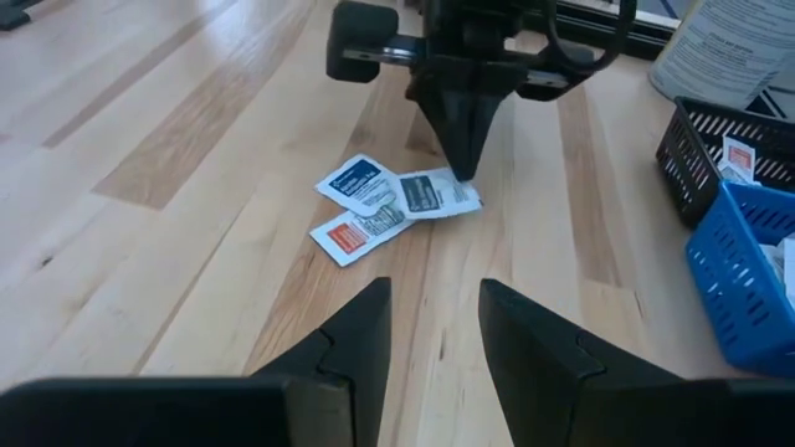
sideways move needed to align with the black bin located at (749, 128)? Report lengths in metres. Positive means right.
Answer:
0.285
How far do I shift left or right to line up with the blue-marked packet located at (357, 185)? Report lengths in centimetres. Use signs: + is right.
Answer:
-4.0
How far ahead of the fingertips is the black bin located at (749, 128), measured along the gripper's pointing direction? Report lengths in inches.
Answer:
9.8
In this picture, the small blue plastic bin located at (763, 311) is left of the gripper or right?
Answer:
right
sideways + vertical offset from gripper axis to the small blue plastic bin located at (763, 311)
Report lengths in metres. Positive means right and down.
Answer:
[0.181, 0.060]
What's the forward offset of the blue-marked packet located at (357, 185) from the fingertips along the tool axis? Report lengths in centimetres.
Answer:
17.9
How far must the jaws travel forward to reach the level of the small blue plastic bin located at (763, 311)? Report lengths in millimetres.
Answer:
85
